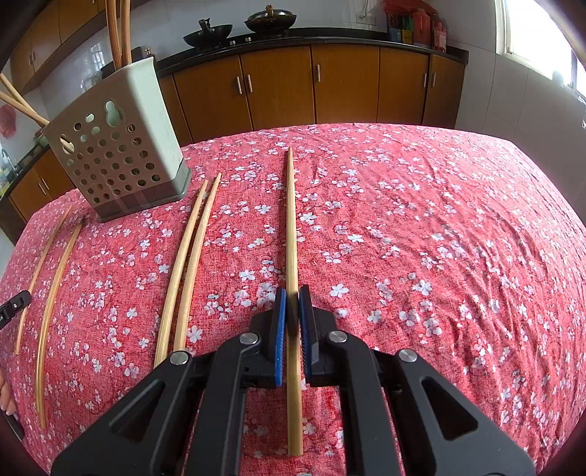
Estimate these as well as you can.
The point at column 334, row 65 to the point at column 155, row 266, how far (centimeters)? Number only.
131.6

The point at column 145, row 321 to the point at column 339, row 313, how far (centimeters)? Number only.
12.7

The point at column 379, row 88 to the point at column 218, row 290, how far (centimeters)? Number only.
145.9

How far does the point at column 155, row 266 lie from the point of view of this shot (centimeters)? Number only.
15.3

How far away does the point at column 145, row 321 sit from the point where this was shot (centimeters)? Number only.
12.3

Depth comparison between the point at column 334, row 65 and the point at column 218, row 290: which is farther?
point at column 334, row 65

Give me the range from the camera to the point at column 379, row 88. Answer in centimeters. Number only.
108.4

